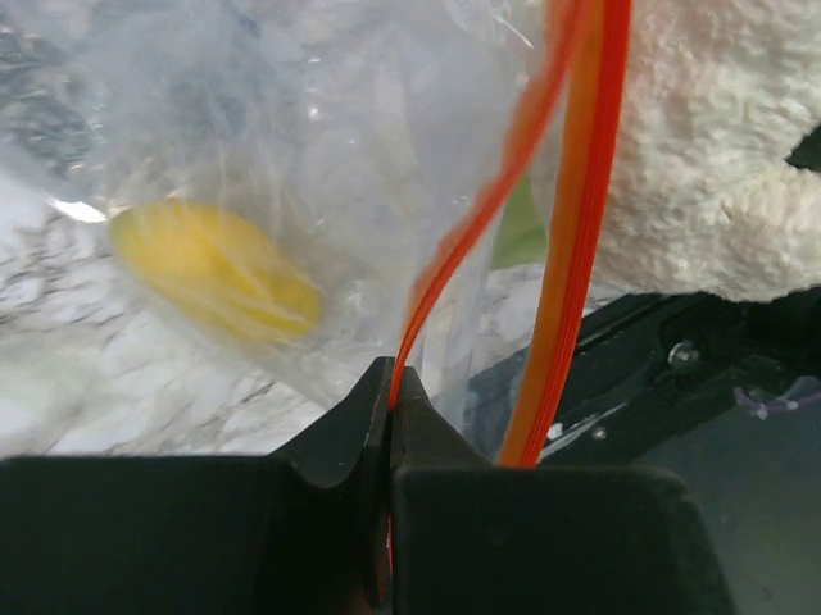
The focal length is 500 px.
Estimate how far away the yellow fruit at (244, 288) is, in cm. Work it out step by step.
Real size: about 12.8 cm
Endpoints: (137, 207), (303, 333)
Size in the image = sqrt((303 - 137)^2 + (333 - 207)^2) = 208 px
Distance from the camera = focal length * real size / size in the image = 500 * 12.8 / 208 = 30.8 cm
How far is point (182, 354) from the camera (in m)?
0.33
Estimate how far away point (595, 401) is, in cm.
42.4
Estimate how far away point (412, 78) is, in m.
0.32
